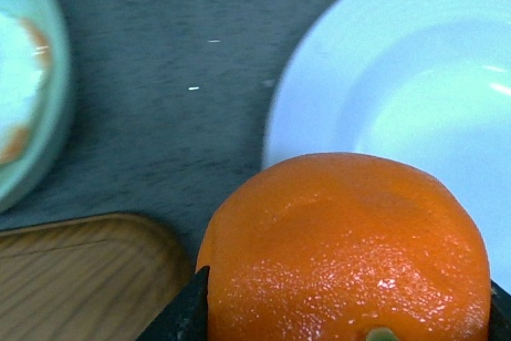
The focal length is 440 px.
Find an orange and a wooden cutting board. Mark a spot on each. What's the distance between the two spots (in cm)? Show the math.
Orange: at (347, 264), depth: about 8.1 cm
Wooden cutting board: at (45, 302), depth: about 19.2 cm
Offset in the image plane: about 12.3 cm
Depth offset = 19.2 - 8.1 = 11.1 cm
Total distance = sqrt(offset in the image plane^2 + depth offset^2) = sqrt(12.3^2 + 11.1^2) = 16.6 cm
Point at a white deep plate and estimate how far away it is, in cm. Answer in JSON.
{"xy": [486, 71], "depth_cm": 23.4}
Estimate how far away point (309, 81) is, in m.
0.200
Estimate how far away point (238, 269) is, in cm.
8.5
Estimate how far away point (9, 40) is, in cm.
19.4
